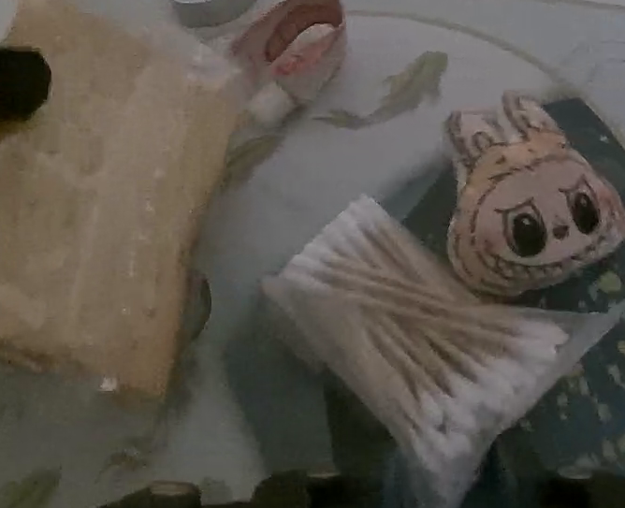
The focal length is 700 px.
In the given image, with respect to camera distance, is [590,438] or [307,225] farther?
[307,225]

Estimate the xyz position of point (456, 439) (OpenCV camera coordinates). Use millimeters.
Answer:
(26, 34, 122)

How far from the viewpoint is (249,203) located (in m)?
0.24

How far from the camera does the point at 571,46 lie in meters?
0.24

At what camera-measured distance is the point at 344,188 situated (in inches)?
9.14

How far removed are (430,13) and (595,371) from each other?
6.52 inches

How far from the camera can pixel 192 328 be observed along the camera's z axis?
0.717ft

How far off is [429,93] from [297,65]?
4.9cm

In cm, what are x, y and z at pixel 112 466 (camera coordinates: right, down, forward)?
(-6.3, 6.2, 19.6)

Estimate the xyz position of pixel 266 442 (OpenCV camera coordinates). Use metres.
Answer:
(-0.014, 0.052, 0.191)

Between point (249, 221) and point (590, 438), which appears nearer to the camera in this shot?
point (590, 438)

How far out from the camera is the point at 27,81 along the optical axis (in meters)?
0.16

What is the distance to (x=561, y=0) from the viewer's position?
0.837ft

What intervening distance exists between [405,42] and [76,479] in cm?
19.8

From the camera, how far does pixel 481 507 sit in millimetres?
160

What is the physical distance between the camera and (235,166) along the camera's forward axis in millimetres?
253

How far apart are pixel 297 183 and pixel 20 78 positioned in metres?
0.11

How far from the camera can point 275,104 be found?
0.819 ft

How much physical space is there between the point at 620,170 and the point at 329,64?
0.367ft

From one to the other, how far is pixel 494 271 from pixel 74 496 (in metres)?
0.14
